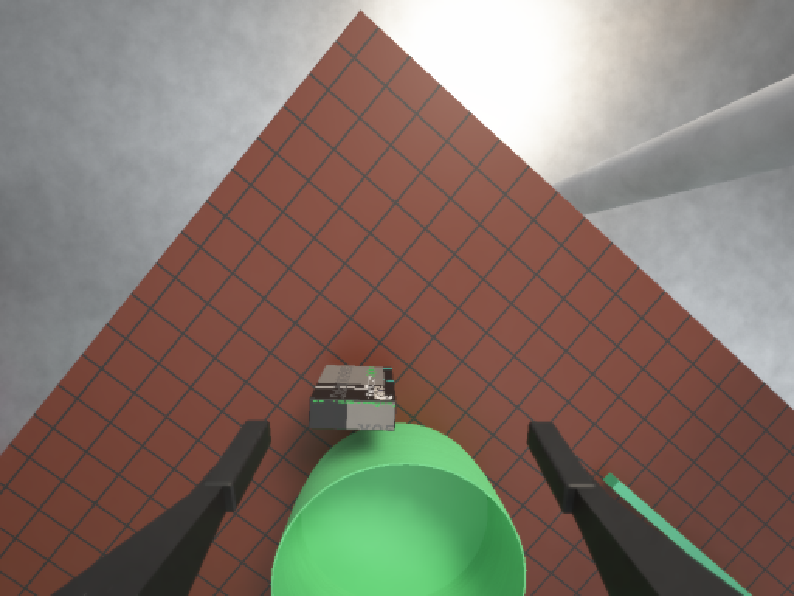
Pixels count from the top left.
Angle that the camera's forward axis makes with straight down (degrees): 6°
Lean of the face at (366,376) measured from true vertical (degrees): 0°
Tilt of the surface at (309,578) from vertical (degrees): 6°
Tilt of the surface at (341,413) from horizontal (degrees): 0°
